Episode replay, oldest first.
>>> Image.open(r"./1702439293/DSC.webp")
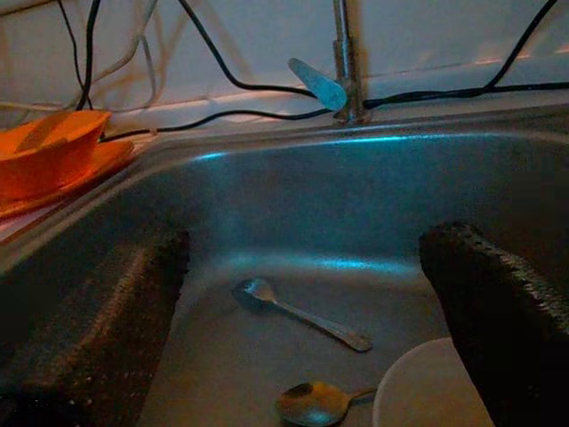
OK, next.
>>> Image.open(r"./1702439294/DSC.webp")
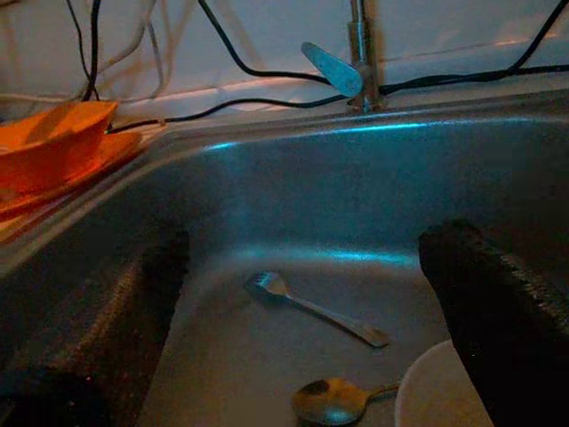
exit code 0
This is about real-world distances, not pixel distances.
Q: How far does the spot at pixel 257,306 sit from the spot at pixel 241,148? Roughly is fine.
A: 191 mm
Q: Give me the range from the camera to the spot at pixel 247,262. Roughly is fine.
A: 465 mm
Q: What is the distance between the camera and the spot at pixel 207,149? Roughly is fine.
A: 429 mm
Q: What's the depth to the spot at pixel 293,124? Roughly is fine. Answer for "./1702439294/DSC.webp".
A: 418 mm
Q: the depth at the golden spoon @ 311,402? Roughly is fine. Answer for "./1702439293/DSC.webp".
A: 321 mm
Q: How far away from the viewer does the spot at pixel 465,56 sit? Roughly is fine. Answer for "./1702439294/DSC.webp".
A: 389 mm
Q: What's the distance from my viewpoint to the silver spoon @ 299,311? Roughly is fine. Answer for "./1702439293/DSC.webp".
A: 419 mm
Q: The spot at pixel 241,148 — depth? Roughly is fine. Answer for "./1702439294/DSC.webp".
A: 422 mm
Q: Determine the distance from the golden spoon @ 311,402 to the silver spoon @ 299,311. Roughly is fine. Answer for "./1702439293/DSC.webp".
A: 113 mm
